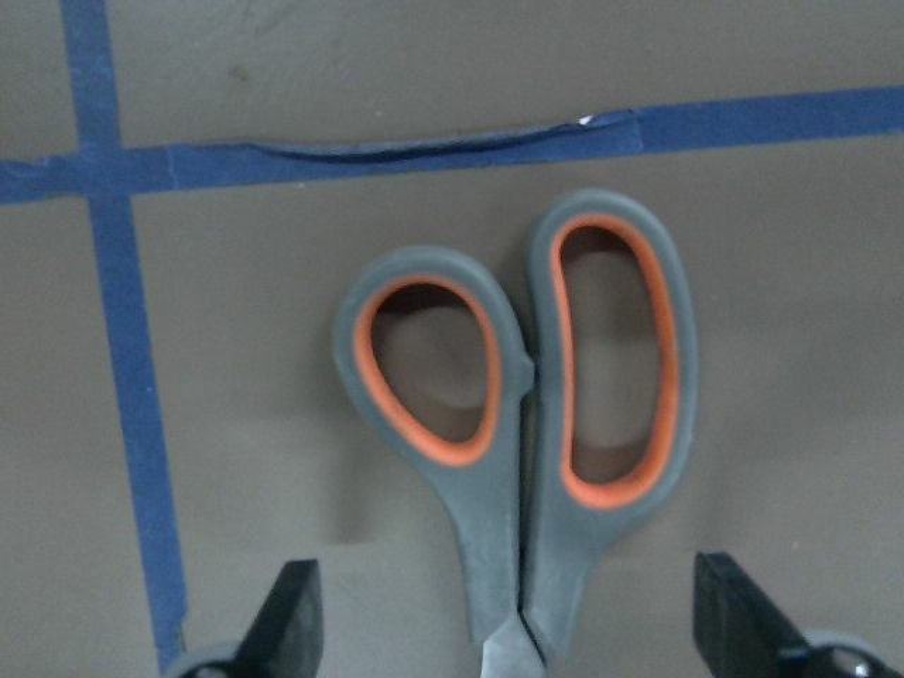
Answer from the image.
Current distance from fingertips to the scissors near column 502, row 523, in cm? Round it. Approximately 2 centimetres.
